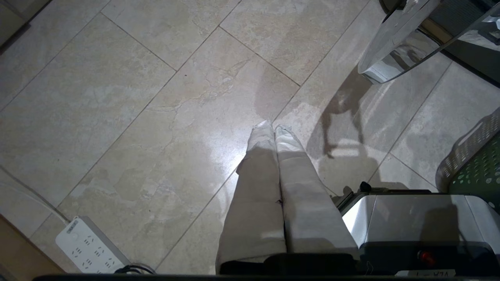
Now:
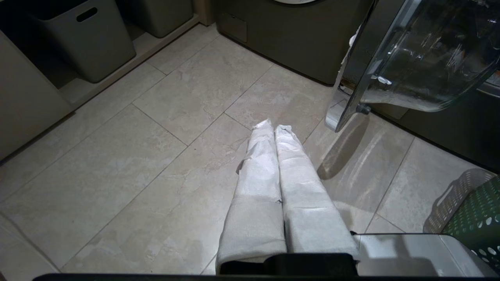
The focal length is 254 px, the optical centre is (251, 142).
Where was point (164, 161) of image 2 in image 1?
[150, 91]
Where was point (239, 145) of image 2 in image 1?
[238, 70]
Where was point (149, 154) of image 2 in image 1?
[131, 81]
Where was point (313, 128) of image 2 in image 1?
[329, 48]
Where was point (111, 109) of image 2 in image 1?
[75, 21]
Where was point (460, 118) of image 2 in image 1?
out of view
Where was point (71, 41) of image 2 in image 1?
out of view
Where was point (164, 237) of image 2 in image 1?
[159, 176]
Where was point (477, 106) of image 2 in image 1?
out of view
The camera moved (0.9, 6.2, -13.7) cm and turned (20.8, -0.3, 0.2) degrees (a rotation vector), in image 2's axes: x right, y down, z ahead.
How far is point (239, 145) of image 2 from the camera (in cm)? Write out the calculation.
In image 1: (238, 70)
Lens distortion: small
Without the rotation = (238, 70) rotated by (-20.8, 0.3, -0.2) degrees = (240, 164)
Disparity in y = 164 - 145 = 19 px
Pixels from centre = 164 - 142 = 22 px
Depth = (focal length * move down - pixels from centre * move ahead) / disparity = (254 * 6.2 - 22 * (-13.7)) / 19 = (1574.8 - (-301.4)) / 19 = 1876.2 / 19 = 98.7 cm
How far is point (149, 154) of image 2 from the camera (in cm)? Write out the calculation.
In image 1: (131, 81)
Lens distortion: small
Without the rotation = (131, 81) rotated by (-20.8, 0.3, -0.2) degrees = (135, 175)
Disparity in y = 175 - 154 = 21 px
Pixels from centre = 175 - 142 = 33 px
Depth = (focal length * move down - pixels from centre * move ahead) / disparity = (254 * 6.2 - 33 * (-13.7)) / 21 = (1574.8 - (-452.1)) / 21 = 2026.9 / 21 = 96.5 cm
